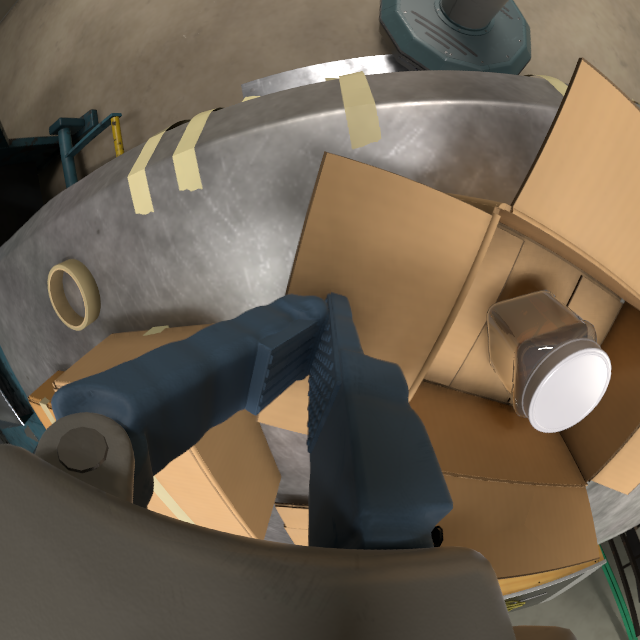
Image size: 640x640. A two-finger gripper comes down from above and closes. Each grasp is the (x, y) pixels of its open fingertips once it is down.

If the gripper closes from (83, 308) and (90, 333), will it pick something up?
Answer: Yes

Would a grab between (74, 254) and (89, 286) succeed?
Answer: No

